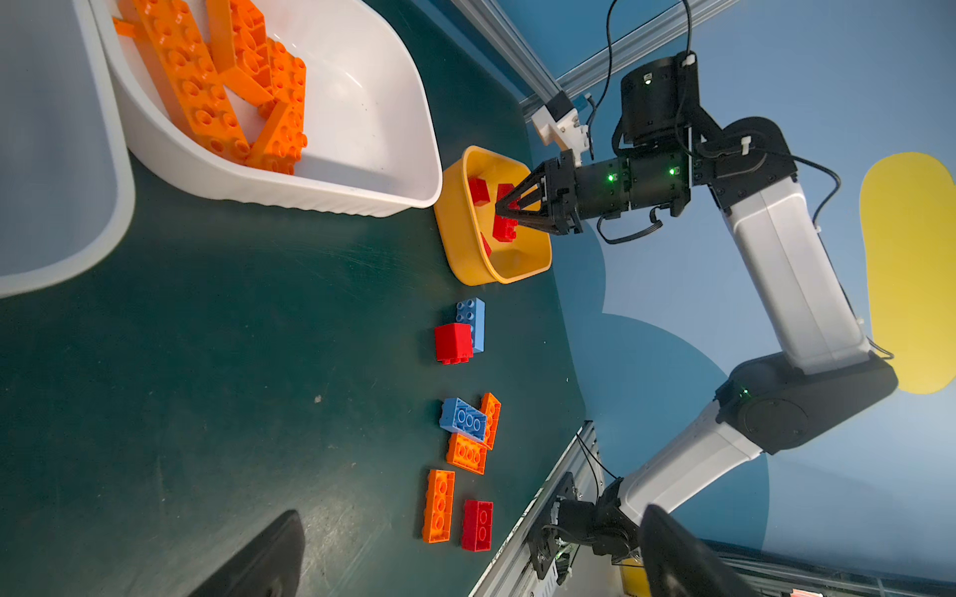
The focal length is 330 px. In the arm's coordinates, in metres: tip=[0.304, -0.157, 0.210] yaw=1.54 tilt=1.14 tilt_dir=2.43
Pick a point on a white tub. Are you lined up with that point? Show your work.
White tub: pixel (370, 166)
Going straight down, the gripper lands at: (213, 468)
Error right in the picture ≈ 0.082 m
Error up in the picture ≈ 0.265 m
Picture right, in the arm's axes = (cos(yaw), sin(yaw)) = (cos(1.54), sin(1.54)) = (0.031, 1.000)
Picture up, in the arm's axes = (-sin(yaw), cos(yaw)) = (-1.000, 0.031)
Move = error right * picture right + error up * picture up = 0.082 * (0.031, 1.000) + 0.265 * (-1.000, 0.031) = (-0.262, 0.090) m
Target = tip + move = (0.304, -0.157) + (-0.262, 0.090) = (0.042, -0.067) m
Length of the move = sqrt((-0.262)^2 + 0.090^2) = 0.277 m
Lined up (within 0.02 m)? 0.277 >= 0.02, so no
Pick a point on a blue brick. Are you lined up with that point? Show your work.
Blue brick: pixel (463, 419)
Going straight down, the gripper lands at: (213, 468)
Error right in the picture ≈ 0.231 m
Error up in the picture ≈ 0.032 m
Picture right, in the arm's axes = (cos(yaw), sin(yaw)) = (cos(1.54), sin(1.54)) = (0.031, 1.000)
Picture up, in the arm's axes = (-sin(yaw), cos(yaw)) = (-1.000, 0.031)
Move = error right * picture right + error up * picture up = 0.231 * (0.031, 1.000) + 0.032 * (-1.000, 0.031) = (-0.025, 0.232) m
Target = tip + move = (0.304, -0.157) + (-0.025, 0.232) = (0.279, 0.075) m
Length of the move = sqrt((-0.025)^2 + 0.232^2) = 0.233 m
Lined up (within 0.02 m)? 0.233 >= 0.02, so no
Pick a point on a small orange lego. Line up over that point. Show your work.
Small orange lego: pixel (436, 531)
Going straight down, the gripper lands at: (213, 468)
Error right in the picture ≈ 0.207 m
Error up in the picture ≈ -0.071 m
Picture right, in the arm's axes = (cos(yaw), sin(yaw)) = (cos(1.54), sin(1.54)) = (0.031, 1.000)
Picture up, in the arm's axes = (-sin(yaw), cos(yaw)) = (-1.000, 0.031)
Move = error right * picture right + error up * picture up = 0.207 * (0.031, 1.000) + (-0.071) * (-1.000, 0.031) = (0.077, 0.205) m
Target = tip + move = (0.304, -0.157) + (0.077, 0.205) = (0.381, 0.048) m
Length of the move = sqrt(0.077^2 + 0.205^2) = 0.219 m
Already lined up (within 0.02 m)? 0.219 >= 0.02, so no
